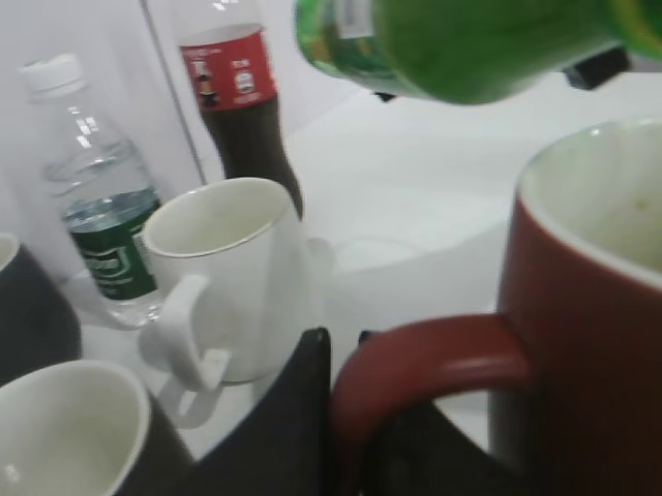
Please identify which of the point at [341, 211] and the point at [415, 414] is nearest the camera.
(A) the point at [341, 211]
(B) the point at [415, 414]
B
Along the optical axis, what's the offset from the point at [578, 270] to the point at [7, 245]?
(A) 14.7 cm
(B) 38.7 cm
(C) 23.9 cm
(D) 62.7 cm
C
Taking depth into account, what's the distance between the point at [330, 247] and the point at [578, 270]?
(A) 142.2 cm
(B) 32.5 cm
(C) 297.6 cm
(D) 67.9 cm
B
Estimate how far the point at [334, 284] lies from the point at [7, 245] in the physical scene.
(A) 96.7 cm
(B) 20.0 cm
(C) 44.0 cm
B
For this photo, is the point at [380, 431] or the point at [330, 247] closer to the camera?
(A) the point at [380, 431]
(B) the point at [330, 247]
A
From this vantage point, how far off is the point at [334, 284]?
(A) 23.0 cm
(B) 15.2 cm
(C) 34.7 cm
C
